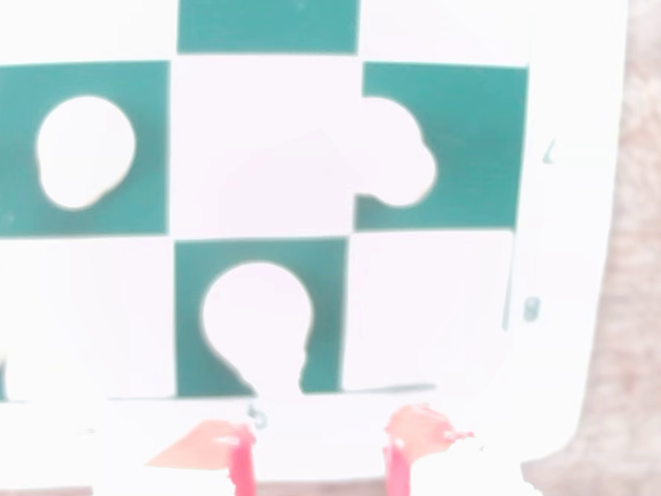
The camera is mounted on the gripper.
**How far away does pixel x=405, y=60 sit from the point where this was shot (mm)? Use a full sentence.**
The depth of pixel x=405, y=60 is 186 millimeters.

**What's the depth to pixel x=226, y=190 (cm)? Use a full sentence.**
Seen from the camera, pixel x=226, y=190 lies at a depth of 18.7 centimeters.

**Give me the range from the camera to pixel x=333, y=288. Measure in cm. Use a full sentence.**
From where the picture was taken, pixel x=333, y=288 is about 19.7 centimeters away.

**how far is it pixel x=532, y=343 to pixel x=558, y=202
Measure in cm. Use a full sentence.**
From pixel x=532, y=343 to pixel x=558, y=202 it is 3.4 centimeters.

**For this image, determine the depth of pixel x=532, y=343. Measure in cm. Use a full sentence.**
The estimated depth of pixel x=532, y=343 from the camera is 20.9 centimeters.

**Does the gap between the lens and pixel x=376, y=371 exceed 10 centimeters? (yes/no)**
Yes.

